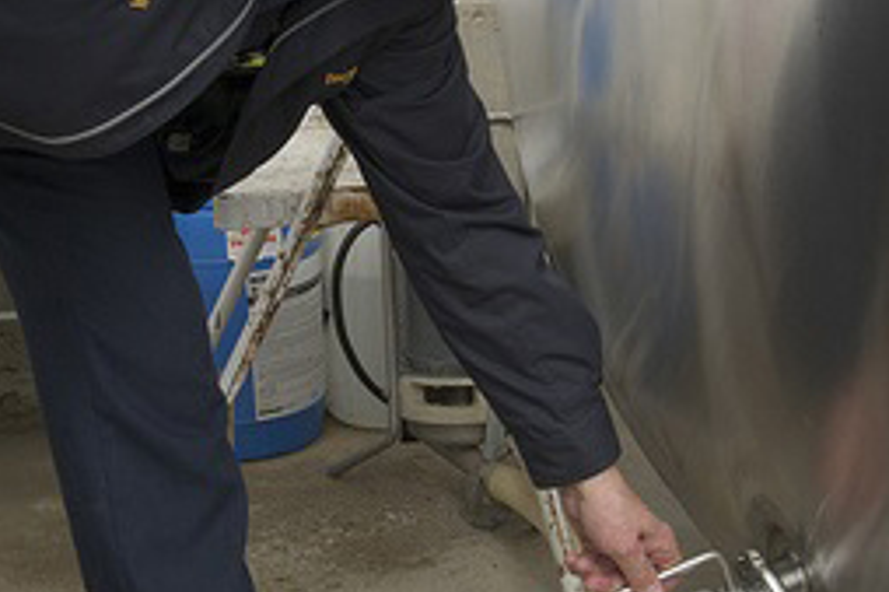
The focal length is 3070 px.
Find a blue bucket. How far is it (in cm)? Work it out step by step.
Pixel: (281, 348)
Edges: (211, 208), (299, 446)
Span in pixels = √((299 - 211)² + (446 - 208)²) = 254 px
Actual span ≈ 30.7 cm
Distance from the camera = focal length · actual span / span in pixels = 3070 · 30.7 / 254 = 371.1 cm
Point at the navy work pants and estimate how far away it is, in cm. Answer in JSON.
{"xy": [103, 460], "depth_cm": 270.7}
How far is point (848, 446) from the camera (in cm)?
232.7
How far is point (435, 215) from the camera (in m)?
2.61
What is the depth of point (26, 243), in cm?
266.1
